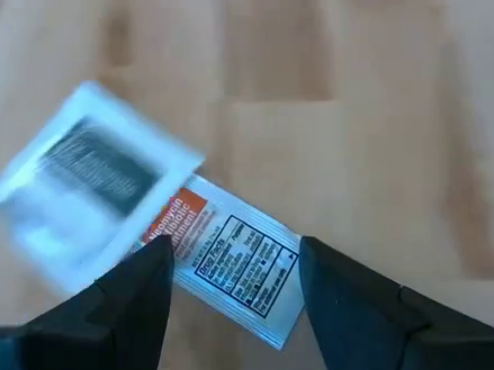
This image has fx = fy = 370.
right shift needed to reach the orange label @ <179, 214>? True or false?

False.

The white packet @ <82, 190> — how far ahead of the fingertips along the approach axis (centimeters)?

1.2 cm.

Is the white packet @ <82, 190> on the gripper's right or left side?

Left.

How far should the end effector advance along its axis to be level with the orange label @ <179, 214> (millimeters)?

7 mm.

